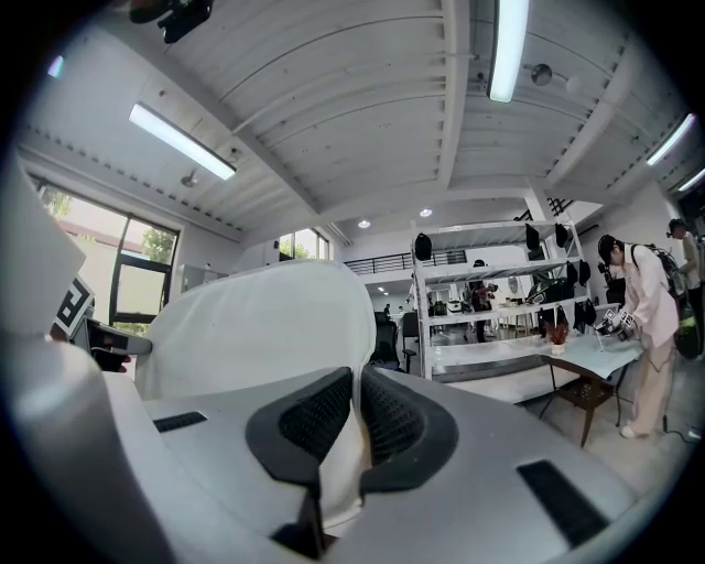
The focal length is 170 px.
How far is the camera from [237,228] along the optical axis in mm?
3233

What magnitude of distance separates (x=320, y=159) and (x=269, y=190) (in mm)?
1010

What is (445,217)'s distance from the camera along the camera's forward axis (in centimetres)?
659.4

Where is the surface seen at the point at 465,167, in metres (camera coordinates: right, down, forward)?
(1.632, -1.694, 1.974)

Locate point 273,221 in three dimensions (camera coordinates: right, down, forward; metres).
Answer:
(-1.718, -1.225, 3.181)

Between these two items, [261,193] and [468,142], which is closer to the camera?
[468,142]

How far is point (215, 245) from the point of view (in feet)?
9.35

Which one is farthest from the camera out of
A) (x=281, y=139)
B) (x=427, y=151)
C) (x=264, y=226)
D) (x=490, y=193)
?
(x=264, y=226)

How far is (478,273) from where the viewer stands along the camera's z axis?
159.7 centimetres

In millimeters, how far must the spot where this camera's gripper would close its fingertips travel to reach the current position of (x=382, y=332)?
2163

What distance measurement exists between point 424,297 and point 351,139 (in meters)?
1.96

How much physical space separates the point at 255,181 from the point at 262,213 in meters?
0.87

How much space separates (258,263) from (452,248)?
4242 millimetres

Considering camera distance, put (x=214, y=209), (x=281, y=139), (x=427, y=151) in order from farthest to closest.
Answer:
(x=214, y=209)
(x=427, y=151)
(x=281, y=139)

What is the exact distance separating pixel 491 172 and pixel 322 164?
2.62 meters

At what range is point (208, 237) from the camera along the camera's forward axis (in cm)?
270.2

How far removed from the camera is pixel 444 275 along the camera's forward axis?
1567mm

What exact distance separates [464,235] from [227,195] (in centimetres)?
352.4

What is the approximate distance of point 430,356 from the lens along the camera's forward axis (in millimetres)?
1435

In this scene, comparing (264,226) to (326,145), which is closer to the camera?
(326,145)

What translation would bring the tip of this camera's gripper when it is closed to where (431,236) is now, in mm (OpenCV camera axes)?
(825, -541, 1612)

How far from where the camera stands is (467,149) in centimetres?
164.3

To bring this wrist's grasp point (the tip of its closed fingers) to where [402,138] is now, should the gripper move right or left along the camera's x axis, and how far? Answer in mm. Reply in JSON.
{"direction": "right", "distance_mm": 556}

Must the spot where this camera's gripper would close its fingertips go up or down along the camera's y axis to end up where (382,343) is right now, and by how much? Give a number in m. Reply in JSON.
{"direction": "down", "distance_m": 0.755}

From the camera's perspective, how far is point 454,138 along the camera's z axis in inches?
53.43

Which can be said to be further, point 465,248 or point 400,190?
point 400,190

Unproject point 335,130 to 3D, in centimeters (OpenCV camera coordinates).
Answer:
(-23.5, -167.7, 149.4)
